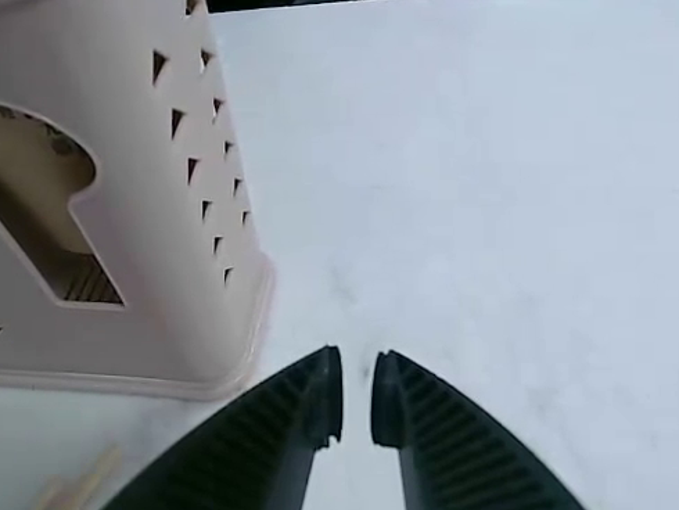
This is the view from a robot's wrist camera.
### Report the depth value at pixel <593, 373>. I need it in inches.
Depth: 9.1 in.

### Report the depth value at pixel <621, 380>. I need it in inches.
Depth: 9.0 in.

### Report the depth value at pixel <549, 367>. I need it in inches.
Depth: 9.2 in.

